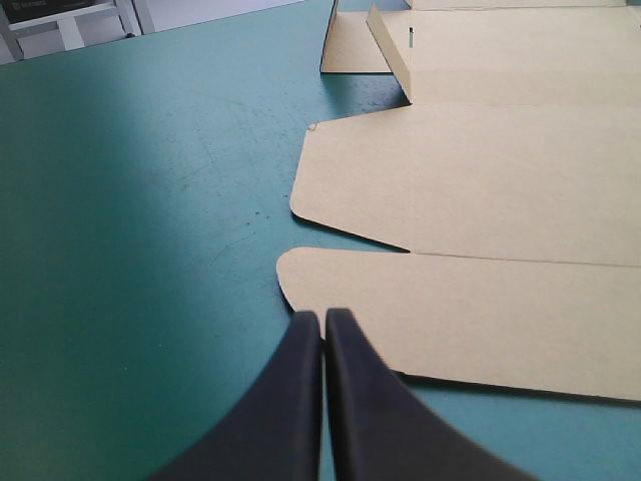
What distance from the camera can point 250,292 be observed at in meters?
0.35

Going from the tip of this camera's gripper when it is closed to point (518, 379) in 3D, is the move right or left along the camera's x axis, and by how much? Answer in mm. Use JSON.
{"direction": "right", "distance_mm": 114}

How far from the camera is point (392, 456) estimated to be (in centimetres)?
6.2

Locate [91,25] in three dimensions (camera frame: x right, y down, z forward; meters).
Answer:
(-1.252, -1.059, 2.782)

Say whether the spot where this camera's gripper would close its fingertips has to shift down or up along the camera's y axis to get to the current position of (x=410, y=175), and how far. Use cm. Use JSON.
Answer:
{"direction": "up", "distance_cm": 6.6}

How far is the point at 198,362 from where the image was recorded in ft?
1.01

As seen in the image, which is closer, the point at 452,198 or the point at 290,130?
the point at 452,198

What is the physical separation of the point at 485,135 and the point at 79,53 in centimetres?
53.2

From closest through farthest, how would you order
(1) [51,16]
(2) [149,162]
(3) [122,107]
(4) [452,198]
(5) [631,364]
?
(5) [631,364] → (4) [452,198] → (2) [149,162] → (3) [122,107] → (1) [51,16]

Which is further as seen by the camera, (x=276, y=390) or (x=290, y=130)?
(x=290, y=130)

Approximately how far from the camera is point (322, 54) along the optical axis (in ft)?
2.02

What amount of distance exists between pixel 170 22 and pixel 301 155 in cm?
268.1

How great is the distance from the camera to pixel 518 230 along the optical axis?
0.38 meters

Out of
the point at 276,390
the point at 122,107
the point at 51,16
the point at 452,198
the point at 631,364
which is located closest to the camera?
the point at 276,390

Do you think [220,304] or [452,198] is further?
[452,198]

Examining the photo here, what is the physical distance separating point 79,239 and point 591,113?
0.48 meters

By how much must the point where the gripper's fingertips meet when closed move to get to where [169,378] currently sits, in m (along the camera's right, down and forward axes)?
(-0.091, 0.067, 0.182)

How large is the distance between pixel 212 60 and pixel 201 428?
0.48 metres

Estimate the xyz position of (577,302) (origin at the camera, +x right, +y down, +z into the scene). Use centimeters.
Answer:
(16.9, 5.6, 32.5)

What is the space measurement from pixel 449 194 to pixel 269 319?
184 millimetres

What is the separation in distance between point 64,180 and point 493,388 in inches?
15.60

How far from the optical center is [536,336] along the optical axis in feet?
1.01

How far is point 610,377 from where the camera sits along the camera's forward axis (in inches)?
11.25

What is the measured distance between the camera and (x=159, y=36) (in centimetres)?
69.3

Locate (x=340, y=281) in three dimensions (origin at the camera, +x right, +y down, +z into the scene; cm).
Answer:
(1.6, 4.6, 34.9)

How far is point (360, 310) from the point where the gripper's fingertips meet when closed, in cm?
21.3

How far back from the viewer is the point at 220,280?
358 mm
